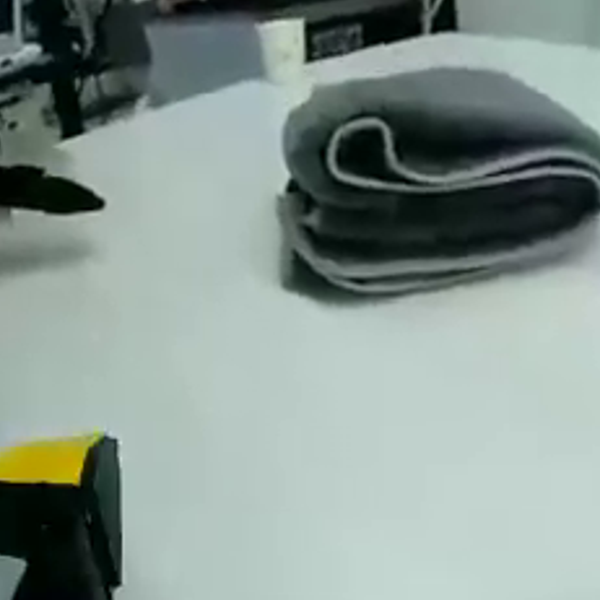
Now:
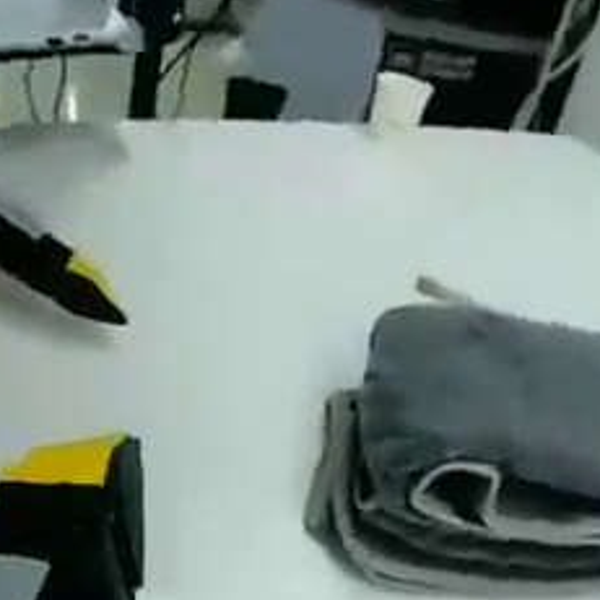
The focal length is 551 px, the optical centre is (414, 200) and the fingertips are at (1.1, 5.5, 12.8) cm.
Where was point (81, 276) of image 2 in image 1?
[56, 178]
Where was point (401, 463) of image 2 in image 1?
[311, 142]
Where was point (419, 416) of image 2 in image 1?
[316, 118]
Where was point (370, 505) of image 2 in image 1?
[315, 214]
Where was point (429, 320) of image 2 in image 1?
[323, 97]
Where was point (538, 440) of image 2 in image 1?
[411, 99]
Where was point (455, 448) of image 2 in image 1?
[348, 115]
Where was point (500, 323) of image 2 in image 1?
[383, 76]
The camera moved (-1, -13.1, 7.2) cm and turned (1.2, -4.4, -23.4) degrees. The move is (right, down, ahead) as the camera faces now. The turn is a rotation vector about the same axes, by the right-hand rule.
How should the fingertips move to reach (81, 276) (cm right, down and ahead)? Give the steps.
Same point in image 1: (56, 178)
Lens distortion: too large to triangulate
Depth by eye ≈ 25.8 cm
Right of the camera ≈ -18.1 cm
Down from the camera ≈ 4.2 cm
From the fingertips = (right, down, depth) - fingertips = (-18.1, 4.2, 25.8) - (1.1, 5.5, 12.8) = (-19.2, -1.3, 13.0) cm
Between the fingers? no
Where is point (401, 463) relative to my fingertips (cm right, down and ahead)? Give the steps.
Same point in image 1: (311, 142)
Lens distortion: large, but it has little effect on this depth
Corrected for the turn = (311, 142) rotated by (-1.2, 4.4, 23.4) degrees = (382, 127)
Shift in y = 127 - 463 = -336 px
Pixels from centre = 127 - 200 = -73 px
Depth = (focal length × move down - pixels from centre × move ahead) / shift = (551 × (-13.1) - (-73) × 7.2) / (-336) = (-7218.1 - (-525.6)) / (-336) = -6692.5 / (-336) = 19.9 cm
Right of the camera ≈ -0.5 cm
Down from the camera ≈ 10.4 cm
From the fingertips = (right, down, depth) - fingertips = (-0.5, 10.4, 19.9) - (1.1, 5.5, 12.8) = (-1.6, 4.9, 7.1) cm
Between the fingers? no
